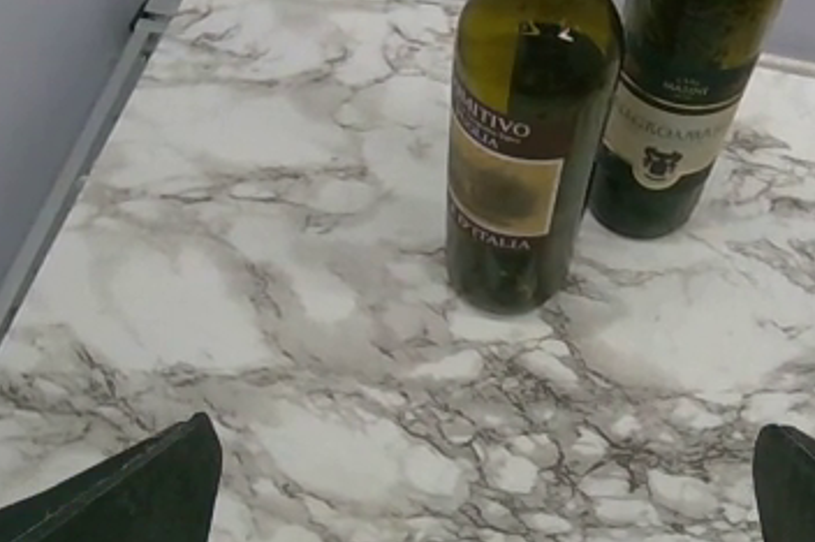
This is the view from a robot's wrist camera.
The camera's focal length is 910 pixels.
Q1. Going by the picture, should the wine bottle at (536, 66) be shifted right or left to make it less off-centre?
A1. left

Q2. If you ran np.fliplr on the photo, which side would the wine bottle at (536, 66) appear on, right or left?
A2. left

